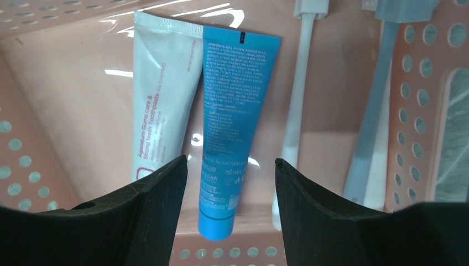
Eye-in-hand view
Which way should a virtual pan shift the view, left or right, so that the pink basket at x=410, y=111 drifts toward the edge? Left
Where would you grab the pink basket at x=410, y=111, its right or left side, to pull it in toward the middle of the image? Left
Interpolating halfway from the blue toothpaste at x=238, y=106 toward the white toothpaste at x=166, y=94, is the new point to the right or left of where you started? Left
